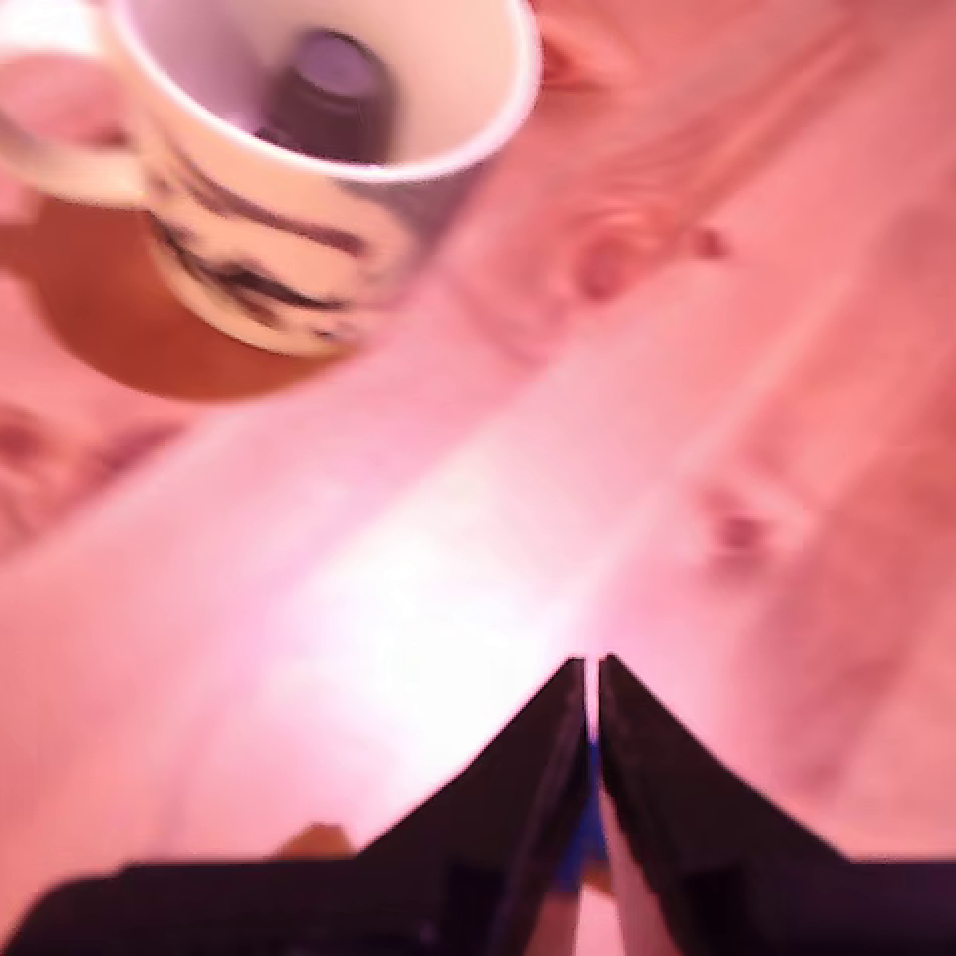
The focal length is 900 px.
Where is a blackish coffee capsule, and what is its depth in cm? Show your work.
Pixel: (329, 110)
Edge pixels: (279, 79), (393, 117)
Apparent span = √((393 - 279)² + (117 - 79)²) = 120 px
Real span ≈ 2.8 cm
Distance from the camera = focal length × real span / apparent span = 900 × 2.8 / 120 = 21.0 cm
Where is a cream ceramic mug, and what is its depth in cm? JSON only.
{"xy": [293, 249], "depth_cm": 18.6}
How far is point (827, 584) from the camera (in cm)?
27.0
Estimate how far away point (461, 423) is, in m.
0.246
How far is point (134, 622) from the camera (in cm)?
19.9
